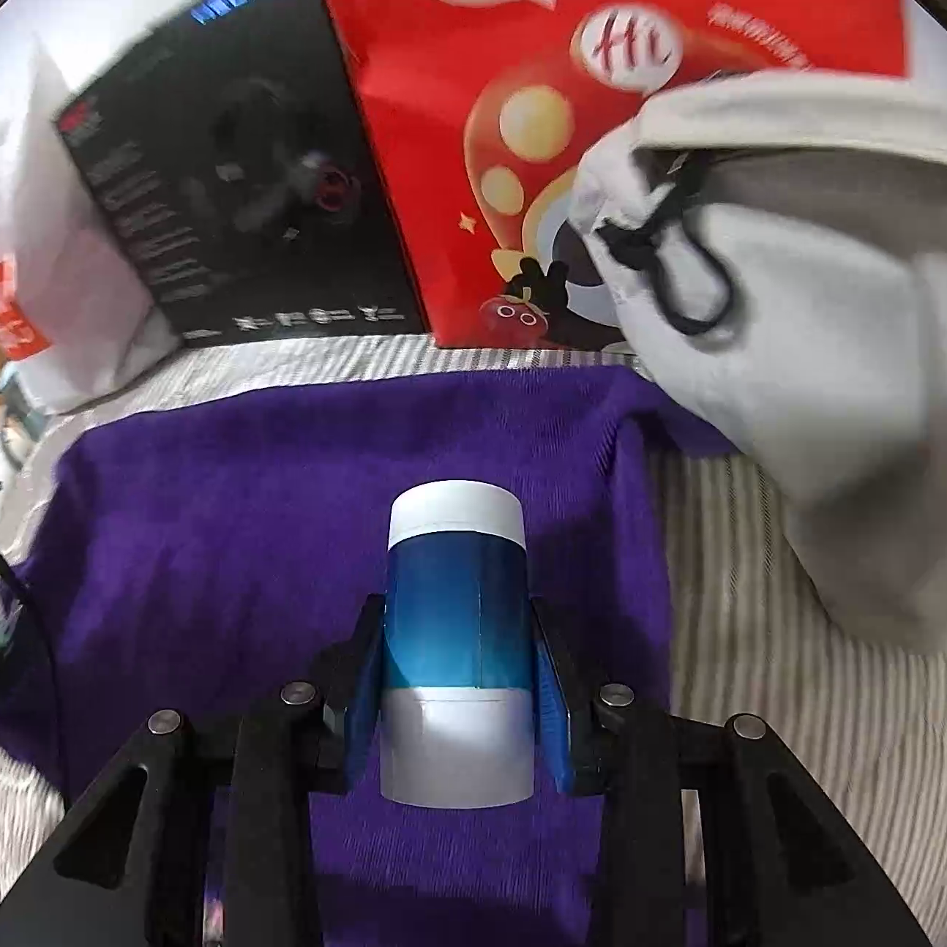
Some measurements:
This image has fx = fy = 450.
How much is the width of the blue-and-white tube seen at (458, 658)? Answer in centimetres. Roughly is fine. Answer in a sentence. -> A grasp on the blue-and-white tube seen at (458, 658) requires a jaw opening of about 3 centimetres.
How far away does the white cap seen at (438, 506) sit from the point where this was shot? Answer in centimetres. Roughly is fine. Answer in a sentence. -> The white cap seen at (438, 506) appears at a camera distance of 11 centimetres.
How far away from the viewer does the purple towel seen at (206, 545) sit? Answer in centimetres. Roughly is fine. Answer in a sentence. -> From the viewpoint of this photo, the purple towel seen at (206, 545) is 19 centimetres away.
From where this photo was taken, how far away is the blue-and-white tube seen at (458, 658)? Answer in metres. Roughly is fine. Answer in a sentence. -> Measured from the camera, the blue-and-white tube seen at (458, 658) is 0.09 metres away.
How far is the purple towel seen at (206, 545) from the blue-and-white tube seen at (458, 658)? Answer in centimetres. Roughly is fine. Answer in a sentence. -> A straight line from the purple towel seen at (206, 545) to the blue-and-white tube seen at (458, 658) would be 16 centimetres long.
